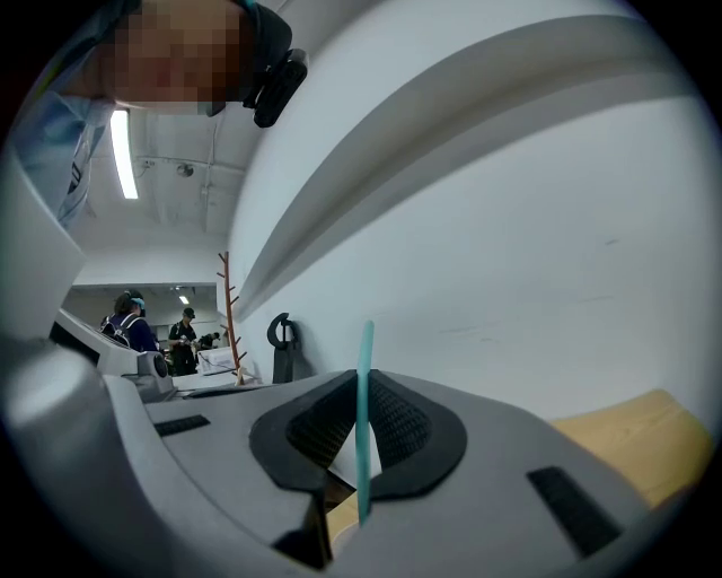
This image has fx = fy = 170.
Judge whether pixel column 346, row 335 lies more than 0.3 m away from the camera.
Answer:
Yes.
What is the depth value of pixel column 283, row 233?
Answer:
It's 74.5 cm away.
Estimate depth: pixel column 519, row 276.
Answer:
It's 27.4 cm away.
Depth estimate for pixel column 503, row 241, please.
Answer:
29.2 cm.
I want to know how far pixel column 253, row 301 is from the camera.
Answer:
167.5 cm from the camera.
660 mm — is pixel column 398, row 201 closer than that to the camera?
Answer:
Yes.
